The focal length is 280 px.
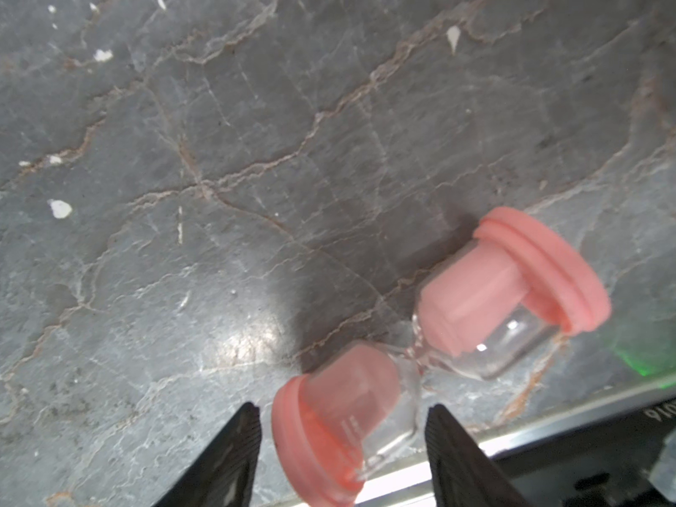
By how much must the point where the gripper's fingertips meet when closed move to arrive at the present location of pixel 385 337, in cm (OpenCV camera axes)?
(1.6, -1.7, 2.6)

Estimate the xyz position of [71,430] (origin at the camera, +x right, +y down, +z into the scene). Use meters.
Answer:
(-0.120, 0.075, 0.133)

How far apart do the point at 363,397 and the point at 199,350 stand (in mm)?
74

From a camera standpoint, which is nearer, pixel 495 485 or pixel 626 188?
pixel 495 485

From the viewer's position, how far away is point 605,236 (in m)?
0.111

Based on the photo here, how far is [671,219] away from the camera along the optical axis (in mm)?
109

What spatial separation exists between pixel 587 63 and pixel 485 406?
13.4cm

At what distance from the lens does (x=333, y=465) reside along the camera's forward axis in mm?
86

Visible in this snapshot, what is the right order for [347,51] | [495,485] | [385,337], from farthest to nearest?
[385,337]
[347,51]
[495,485]

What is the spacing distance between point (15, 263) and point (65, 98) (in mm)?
65

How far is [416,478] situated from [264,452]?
7.4cm

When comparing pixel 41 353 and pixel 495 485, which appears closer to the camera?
pixel 495 485

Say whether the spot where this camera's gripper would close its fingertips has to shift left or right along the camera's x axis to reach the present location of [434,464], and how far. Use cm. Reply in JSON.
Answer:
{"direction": "right", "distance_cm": 2.6}

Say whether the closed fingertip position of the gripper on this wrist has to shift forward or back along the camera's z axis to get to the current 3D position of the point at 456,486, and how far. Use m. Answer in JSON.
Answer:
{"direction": "back", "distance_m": 0.018}

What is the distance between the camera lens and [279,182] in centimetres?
10.9

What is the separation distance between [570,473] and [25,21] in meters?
0.266

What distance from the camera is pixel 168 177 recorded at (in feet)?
0.360

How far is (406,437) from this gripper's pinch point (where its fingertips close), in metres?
0.023

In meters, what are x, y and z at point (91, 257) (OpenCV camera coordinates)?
(-0.098, 0.002, 0.117)

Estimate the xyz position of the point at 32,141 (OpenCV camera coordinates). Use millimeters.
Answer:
(-112, -38, 109)

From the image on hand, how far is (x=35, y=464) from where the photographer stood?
137mm

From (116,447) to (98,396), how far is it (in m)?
0.025

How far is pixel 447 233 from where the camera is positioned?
0.366 feet

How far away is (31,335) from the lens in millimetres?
124

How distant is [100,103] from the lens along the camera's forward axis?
0.105 meters

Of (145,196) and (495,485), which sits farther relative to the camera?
(145,196)

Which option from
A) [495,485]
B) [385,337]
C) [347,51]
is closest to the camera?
[495,485]
